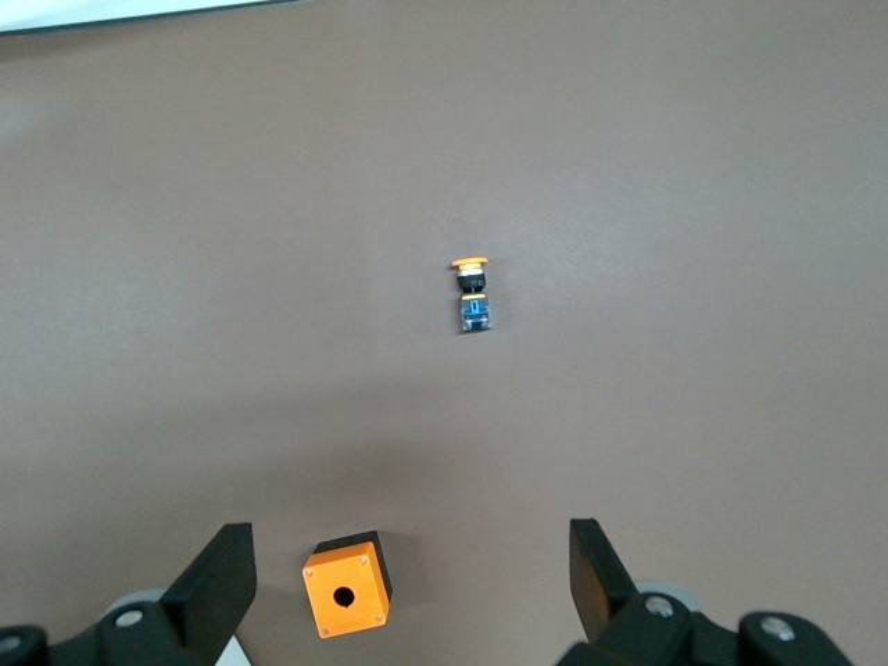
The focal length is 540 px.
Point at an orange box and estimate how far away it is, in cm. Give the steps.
Position in the image: (347, 575)
Endpoints: (336, 540), (359, 630)
Apparent span = sqrt((359 - 336)**2 + (630 - 540)**2) = 93 px
Real span ~ 9.5 cm
Distance = focal length * real span / apparent span = 540 * 9.5 / 93 = 55.2 cm
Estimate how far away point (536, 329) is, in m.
0.597
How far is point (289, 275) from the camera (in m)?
0.601
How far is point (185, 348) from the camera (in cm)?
60.8
